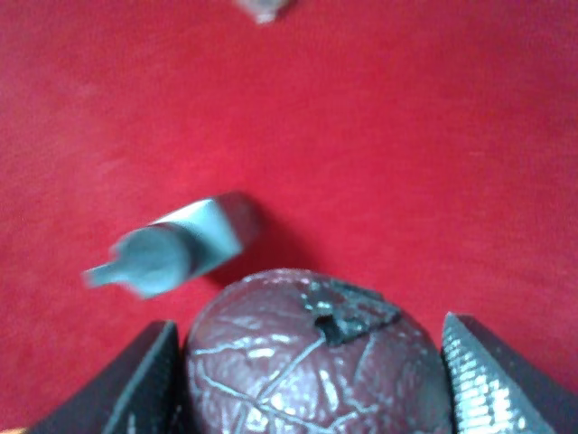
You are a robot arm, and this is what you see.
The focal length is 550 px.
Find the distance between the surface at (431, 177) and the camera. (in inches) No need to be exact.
Depth: 14 in.

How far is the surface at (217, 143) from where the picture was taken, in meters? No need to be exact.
Depth: 0.38 m.

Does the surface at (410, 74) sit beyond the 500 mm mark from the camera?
no

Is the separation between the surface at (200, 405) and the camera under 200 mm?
yes

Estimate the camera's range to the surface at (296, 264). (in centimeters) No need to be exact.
About 38 cm.

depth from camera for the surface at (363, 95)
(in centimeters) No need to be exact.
37 cm, roughly.

